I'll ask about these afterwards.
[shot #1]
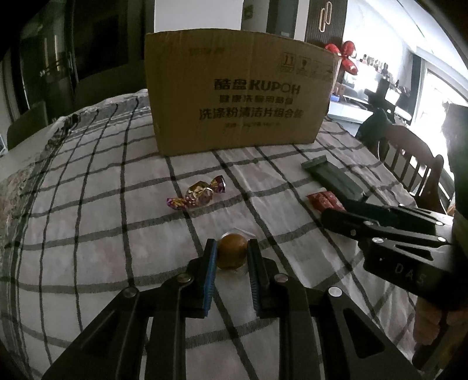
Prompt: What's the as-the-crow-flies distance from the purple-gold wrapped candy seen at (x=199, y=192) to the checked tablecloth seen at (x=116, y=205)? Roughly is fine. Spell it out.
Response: Eighty-nine millimetres

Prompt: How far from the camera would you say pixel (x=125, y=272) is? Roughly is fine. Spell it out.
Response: One hundred fourteen millimetres

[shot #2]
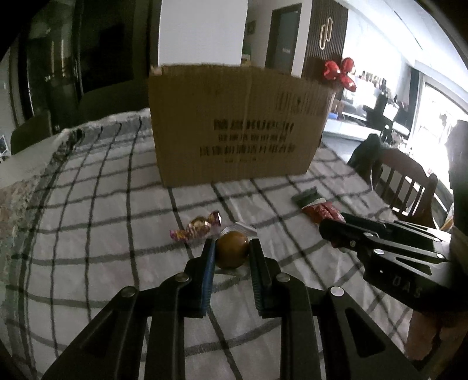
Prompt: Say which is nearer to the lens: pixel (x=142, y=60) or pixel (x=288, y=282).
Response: Pixel (x=288, y=282)

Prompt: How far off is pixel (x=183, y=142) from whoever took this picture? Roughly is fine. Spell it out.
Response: One hundred eighty-seven millimetres

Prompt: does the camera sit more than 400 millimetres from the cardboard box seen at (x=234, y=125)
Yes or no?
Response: No

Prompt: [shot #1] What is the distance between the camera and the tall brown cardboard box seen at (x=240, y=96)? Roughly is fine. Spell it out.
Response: One hundred sixty-nine millimetres

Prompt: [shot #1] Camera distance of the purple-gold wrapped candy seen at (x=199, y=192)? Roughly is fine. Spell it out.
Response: One hundred fifty-two millimetres

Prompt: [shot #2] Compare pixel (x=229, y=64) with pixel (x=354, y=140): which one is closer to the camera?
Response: Pixel (x=229, y=64)

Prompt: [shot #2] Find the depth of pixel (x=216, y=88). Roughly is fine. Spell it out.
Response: One hundred fifty-two millimetres

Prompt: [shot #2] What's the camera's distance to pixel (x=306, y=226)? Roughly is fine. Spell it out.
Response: Two hundred five millimetres

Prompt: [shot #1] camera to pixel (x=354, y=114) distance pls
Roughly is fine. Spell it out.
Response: Two thousand forty-four millimetres

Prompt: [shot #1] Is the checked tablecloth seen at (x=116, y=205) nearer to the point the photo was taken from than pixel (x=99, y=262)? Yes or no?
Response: No

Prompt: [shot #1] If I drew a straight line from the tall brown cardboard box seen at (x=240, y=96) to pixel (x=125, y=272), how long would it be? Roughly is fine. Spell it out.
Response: One hundred ninety-seven millimetres

